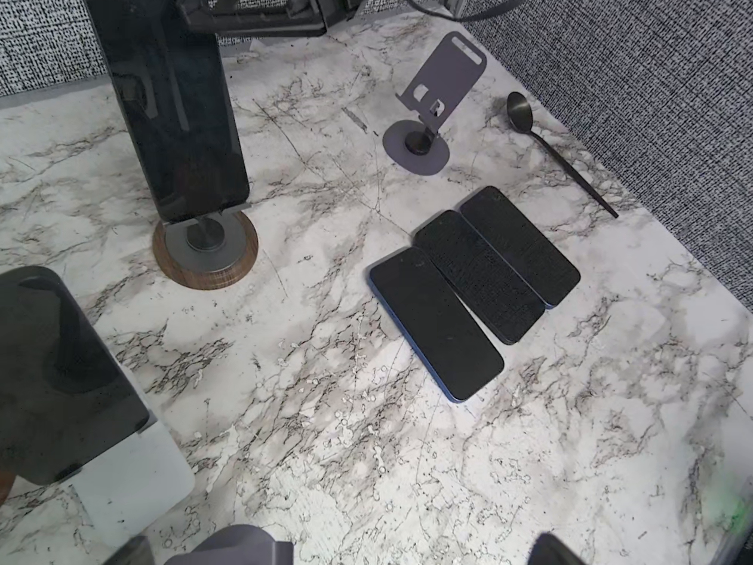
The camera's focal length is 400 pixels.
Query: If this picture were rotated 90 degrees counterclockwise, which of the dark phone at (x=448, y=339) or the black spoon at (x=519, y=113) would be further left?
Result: The black spoon.
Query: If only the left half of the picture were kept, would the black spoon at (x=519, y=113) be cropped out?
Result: Yes.
